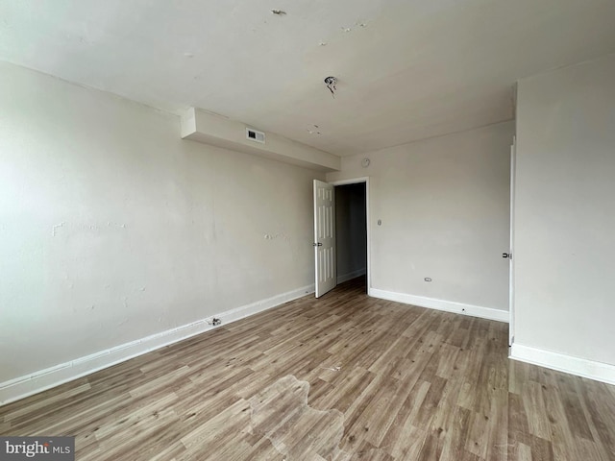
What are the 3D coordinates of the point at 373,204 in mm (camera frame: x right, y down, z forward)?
(1172, -470, 4320)

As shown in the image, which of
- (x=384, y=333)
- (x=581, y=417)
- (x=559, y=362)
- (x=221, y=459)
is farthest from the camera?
(x=384, y=333)

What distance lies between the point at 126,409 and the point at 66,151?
2.17 m

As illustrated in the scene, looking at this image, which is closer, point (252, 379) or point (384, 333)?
point (252, 379)

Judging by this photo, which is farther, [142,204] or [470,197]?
[470,197]

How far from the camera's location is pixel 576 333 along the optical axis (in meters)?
2.08

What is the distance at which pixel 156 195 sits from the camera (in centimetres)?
264

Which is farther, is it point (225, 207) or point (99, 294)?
point (225, 207)

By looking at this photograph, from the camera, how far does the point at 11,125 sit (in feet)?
6.17

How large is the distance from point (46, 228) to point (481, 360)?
13.4 ft

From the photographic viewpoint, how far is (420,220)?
3.84m

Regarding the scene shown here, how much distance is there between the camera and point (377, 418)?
1665 mm

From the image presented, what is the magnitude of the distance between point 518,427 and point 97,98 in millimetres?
4194

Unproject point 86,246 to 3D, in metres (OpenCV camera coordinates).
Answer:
(-2.02, 0.15, 2.22)

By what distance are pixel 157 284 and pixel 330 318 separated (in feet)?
7.21

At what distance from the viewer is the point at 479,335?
2.83 metres

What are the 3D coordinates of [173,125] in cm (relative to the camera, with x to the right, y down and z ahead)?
(-152, -119, 276)

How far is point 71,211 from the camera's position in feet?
7.02

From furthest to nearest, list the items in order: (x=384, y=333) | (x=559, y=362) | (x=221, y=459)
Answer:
(x=384, y=333) → (x=559, y=362) → (x=221, y=459)

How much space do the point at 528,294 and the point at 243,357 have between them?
9.18ft

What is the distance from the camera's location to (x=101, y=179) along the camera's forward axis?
2.29 meters

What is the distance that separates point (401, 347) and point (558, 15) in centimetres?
286

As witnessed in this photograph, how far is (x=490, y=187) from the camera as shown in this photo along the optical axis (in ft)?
10.6
